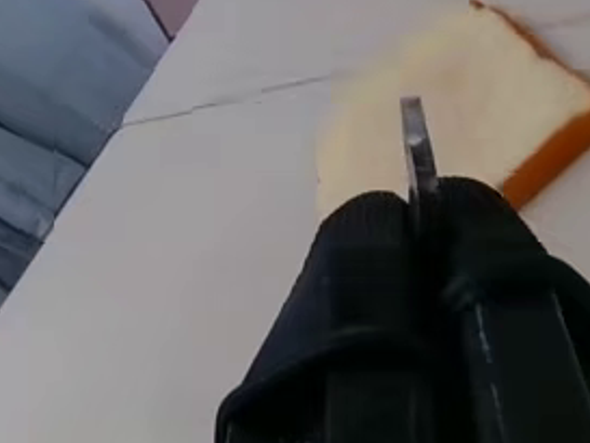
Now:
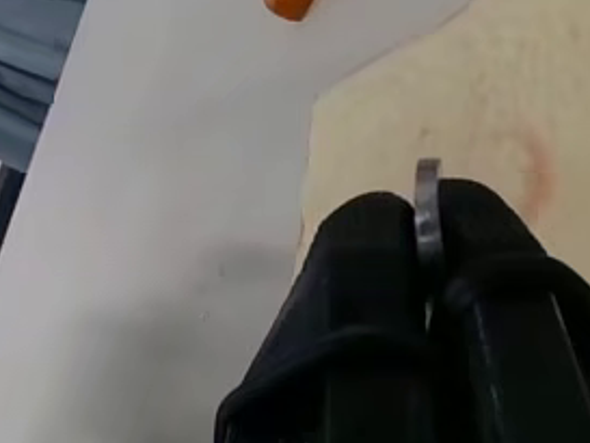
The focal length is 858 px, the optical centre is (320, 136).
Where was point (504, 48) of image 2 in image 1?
out of view
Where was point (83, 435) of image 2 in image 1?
out of view
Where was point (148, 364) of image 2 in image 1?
out of view
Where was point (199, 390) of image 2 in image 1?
out of view
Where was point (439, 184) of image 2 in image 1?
on the gripper
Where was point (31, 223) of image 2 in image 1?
out of view
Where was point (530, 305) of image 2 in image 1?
on the gripper
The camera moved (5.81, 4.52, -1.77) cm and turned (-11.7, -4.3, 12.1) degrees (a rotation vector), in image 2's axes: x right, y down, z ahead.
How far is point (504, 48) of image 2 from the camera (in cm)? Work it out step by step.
Match in image 1: out of view, so can't triangulate
Depth by eye ≈ 18.3 cm
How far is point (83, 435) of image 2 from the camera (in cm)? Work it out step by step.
Match in image 1: out of view, so can't triangulate
Depth by eye ≈ 37.5 cm
